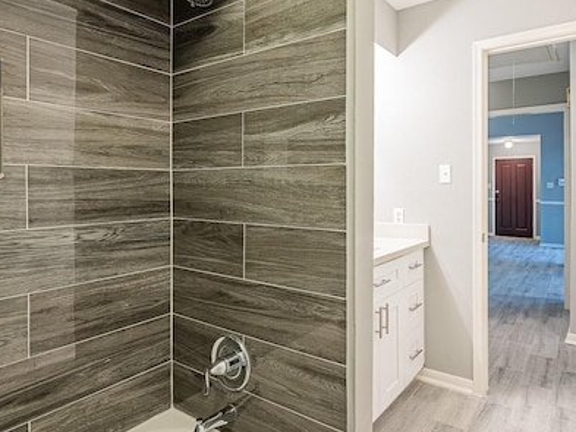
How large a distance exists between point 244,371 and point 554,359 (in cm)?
259

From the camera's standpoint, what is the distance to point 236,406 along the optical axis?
1451 millimetres

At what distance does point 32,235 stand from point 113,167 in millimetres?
316

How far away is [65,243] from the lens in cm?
135

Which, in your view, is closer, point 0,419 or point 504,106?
point 0,419

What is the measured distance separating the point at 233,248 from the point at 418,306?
5.27 feet

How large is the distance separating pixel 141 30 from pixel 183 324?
43.7 inches

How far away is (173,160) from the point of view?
1.61m

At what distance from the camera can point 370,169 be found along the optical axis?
1.20 metres

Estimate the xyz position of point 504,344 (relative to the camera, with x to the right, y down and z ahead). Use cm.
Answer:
(178, 105, 315)

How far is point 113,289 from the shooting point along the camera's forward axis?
1.47 meters

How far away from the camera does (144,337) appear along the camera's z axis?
158 cm

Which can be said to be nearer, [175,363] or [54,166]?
[54,166]

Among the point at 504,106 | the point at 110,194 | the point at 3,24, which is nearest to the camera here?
the point at 3,24

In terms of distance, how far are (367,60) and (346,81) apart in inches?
4.7

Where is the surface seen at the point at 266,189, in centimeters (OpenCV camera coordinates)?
(-6, -9, 132)

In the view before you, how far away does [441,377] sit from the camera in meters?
2.61

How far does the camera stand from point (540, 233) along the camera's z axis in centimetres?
785

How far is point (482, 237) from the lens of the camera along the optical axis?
94.3 inches

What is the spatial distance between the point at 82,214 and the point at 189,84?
59 centimetres

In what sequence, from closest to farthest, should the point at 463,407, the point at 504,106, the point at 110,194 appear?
1. the point at 110,194
2. the point at 463,407
3. the point at 504,106

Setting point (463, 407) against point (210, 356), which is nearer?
point (210, 356)

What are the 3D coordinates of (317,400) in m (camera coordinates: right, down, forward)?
(0.10, 0.55, 1.23)
